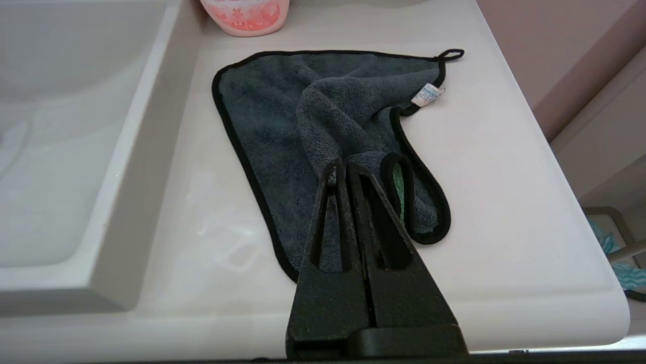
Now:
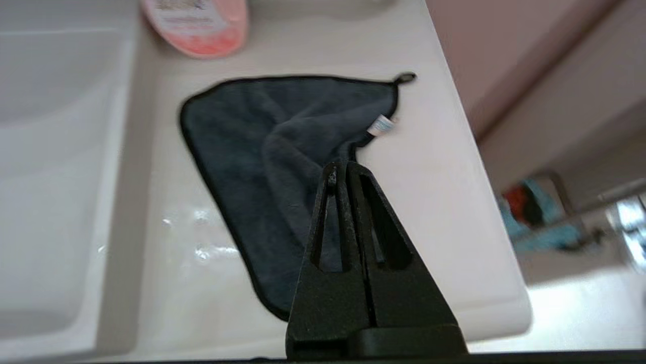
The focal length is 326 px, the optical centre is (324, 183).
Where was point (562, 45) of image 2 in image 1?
[623, 43]
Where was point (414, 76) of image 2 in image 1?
[462, 52]
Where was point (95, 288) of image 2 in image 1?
[100, 224]
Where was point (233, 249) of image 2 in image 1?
[256, 211]
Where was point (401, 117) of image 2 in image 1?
[449, 90]
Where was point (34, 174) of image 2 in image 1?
[67, 139]
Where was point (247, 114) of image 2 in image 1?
[282, 81]
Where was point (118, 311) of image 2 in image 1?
[122, 258]
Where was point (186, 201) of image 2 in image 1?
[212, 163]
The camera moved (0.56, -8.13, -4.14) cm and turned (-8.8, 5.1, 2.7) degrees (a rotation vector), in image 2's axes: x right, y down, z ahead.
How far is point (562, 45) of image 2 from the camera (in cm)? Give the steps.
Match in image 1: (623, 43)
Lens distortion: small
Without the rotation = (623, 43) rotated by (8.8, -5.1, -2.7) degrees = (587, -21)
Shift in y = -21 − 45 = -66 px
Pixels from centre = -21 − 183 = -204 px
Depth = (focal length × move down − pixels from centre × move ahead) / shift = (326 × (-8.13) − (-204) × (-4.14)) / (-66) = (-2650.38 − 844.56) / (-66) = -3494.94 / (-66) = 53.0 cm
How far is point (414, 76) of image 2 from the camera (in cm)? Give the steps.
Match in image 1: (462, 52)
Lens distortion: small
Without the rotation = (462, 52) rotated by (8.8, -5.1, -2.7) degrees = (430, -11)
Shift in y = -11 − 76 = -87 px
Pixels from centre = -11 − 183 = -194 px
Depth = (focal length × move down − pixels from centre × move ahead) / shift = (326 × (-8.13) − (-194) × (-4.14)) / (-87) = (-2650.38 − 803.16) / (-87) = -3453.54 / (-87) = 39.7 cm
